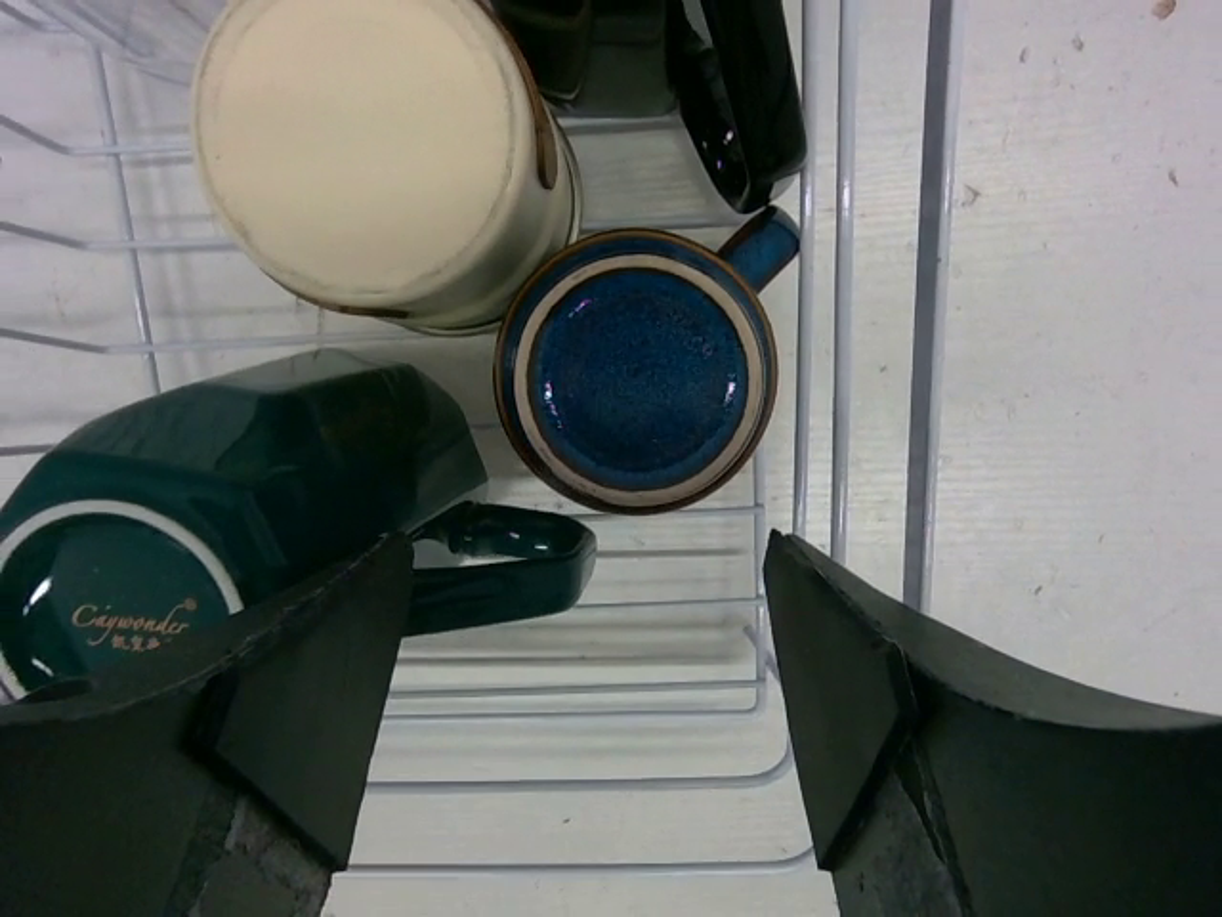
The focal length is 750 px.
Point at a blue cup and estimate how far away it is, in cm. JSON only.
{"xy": [636, 373], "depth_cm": 15.2}
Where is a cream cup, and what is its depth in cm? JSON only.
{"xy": [363, 153], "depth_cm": 13.7}
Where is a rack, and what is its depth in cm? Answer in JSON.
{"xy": [934, 287], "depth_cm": 23.6}
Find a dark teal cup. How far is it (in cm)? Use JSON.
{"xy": [230, 476], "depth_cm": 12.8}
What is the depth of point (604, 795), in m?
0.290
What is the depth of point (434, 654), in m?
0.278
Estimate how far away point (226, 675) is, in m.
0.085
